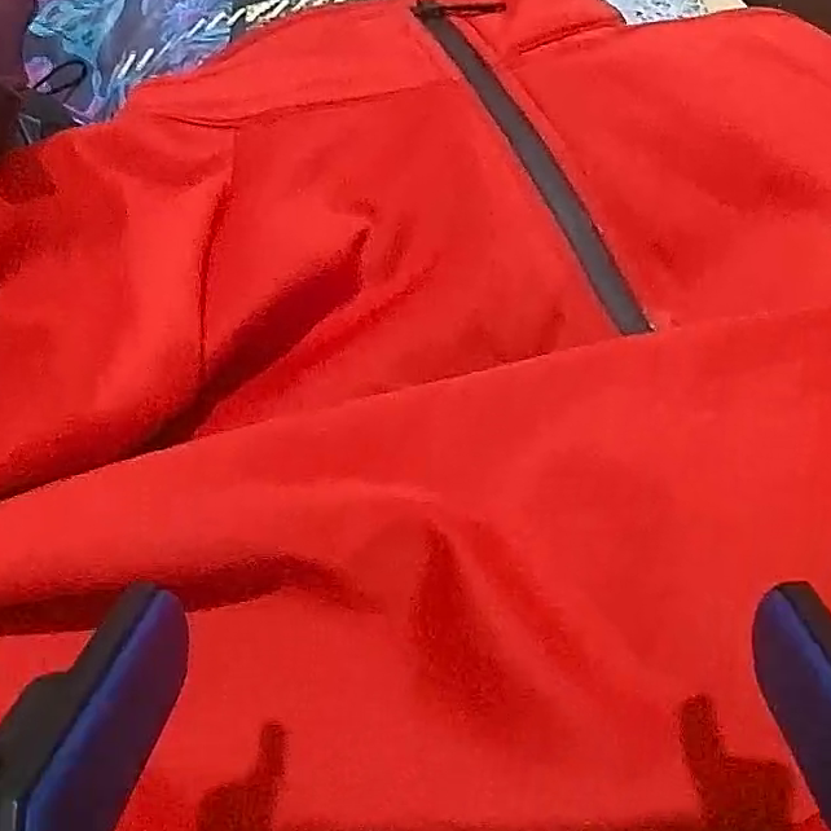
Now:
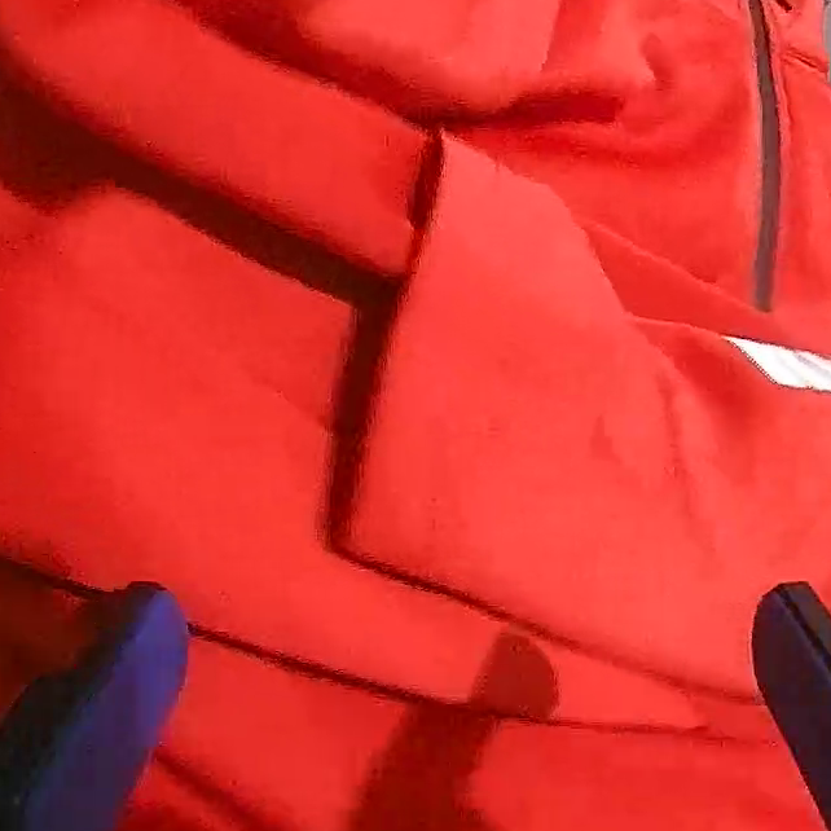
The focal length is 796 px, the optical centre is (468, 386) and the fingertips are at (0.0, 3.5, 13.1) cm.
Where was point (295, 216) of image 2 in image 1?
[82, 580]
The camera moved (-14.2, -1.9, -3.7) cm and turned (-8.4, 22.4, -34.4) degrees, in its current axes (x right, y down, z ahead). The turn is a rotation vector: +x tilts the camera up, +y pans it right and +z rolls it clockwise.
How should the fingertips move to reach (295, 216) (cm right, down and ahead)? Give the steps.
In image 1: (82, 580)
Lens distortion: too large to triangulate
Depth: about 17.0 cm
Right of the camera = (x - centre x) * depth / focal length = (295 - 468) * 17.0 / 796 = -3.7 cm
Down from the camera = (y - centre y) * depth / focal length = (216 - 386) * 17.0 / 796 = -3.6 cm
Offset = (right, down, depth) - fingertips = (-3.7, -3.6, 17.0) - (0.0, 3.5, 13.1) = (-3.7, -7.1, 3.9) cm
Between the fingers? no
